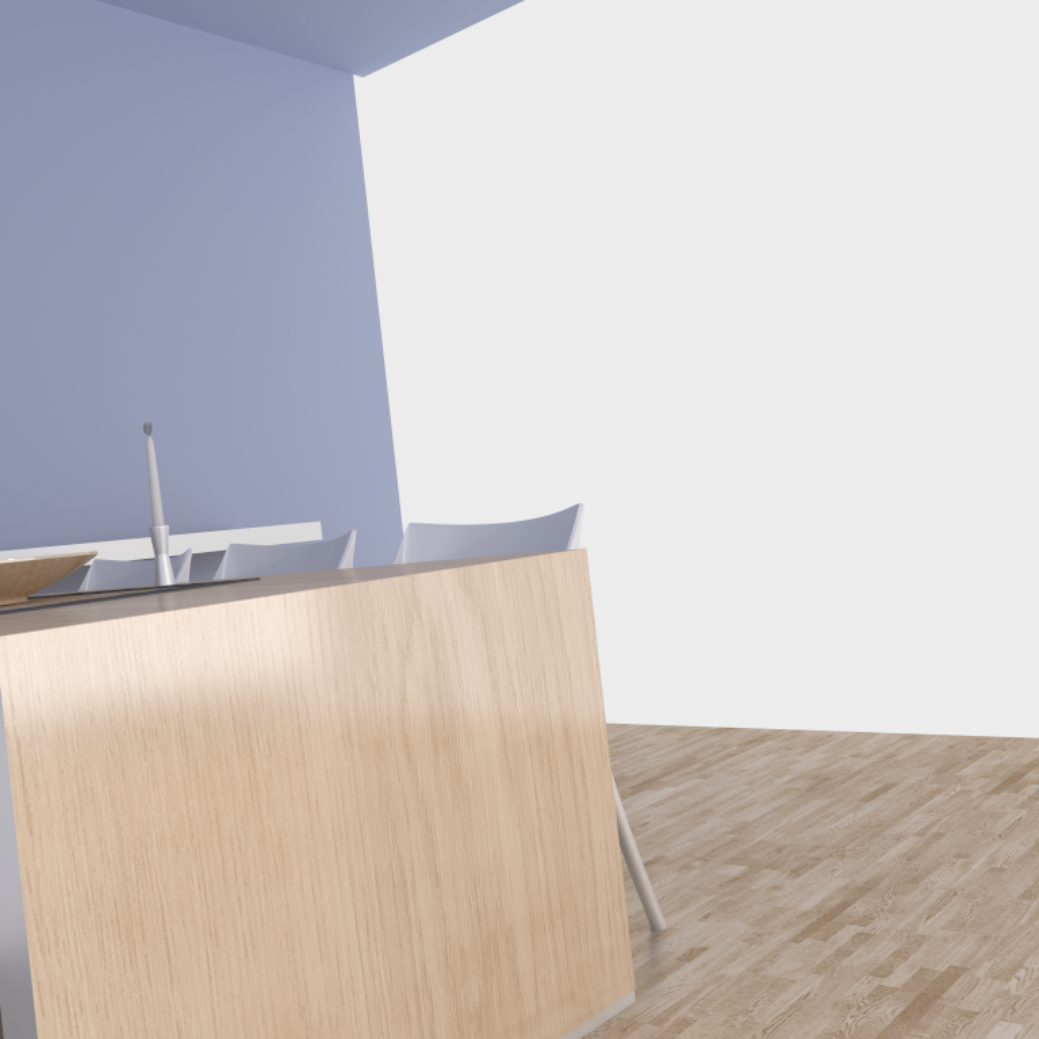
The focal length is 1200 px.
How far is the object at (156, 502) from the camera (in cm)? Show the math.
Endpoints: (147, 421), (165, 585)
Actual size ~ 34.2 cm
Size in the image = sqrt((165 - 147)**2 + (585 - 421)**2) = 165 px
Distance = focal length * actual size / size in the image = 1200 * 34.2 / 165 = 248.7 cm
